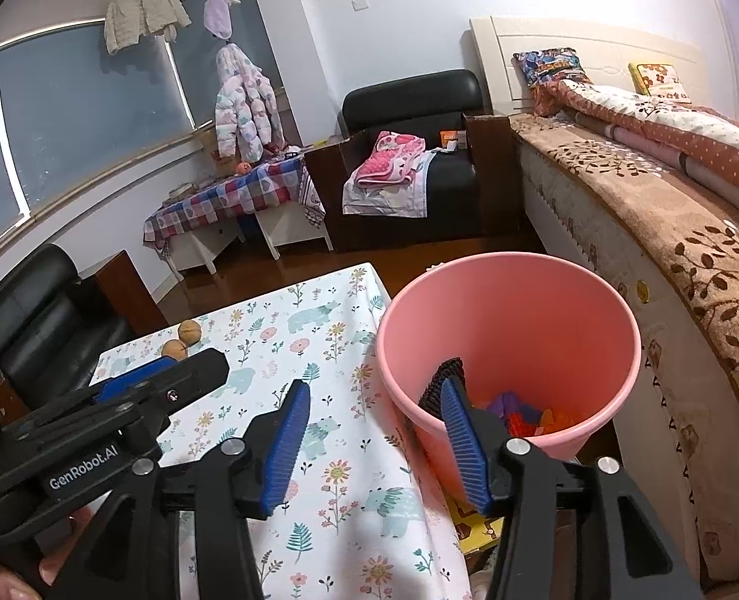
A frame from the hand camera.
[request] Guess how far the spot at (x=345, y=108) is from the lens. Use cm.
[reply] The spot at (x=345, y=108) sits 167.7 cm from the camera.
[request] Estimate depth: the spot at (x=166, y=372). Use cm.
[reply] In camera coordinates, the spot at (x=166, y=372) has a depth of 11.2 cm.
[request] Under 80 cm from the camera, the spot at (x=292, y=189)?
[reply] no
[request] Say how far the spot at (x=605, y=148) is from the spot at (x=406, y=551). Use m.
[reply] Measured point to point, the spot at (x=605, y=148) and the spot at (x=406, y=551) are 0.966 m apart.
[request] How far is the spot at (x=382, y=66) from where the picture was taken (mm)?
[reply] The distance between the lens and the spot at (x=382, y=66) is 1587 mm.
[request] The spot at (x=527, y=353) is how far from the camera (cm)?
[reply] The z-distance from the camera to the spot at (x=527, y=353) is 35.6 cm.
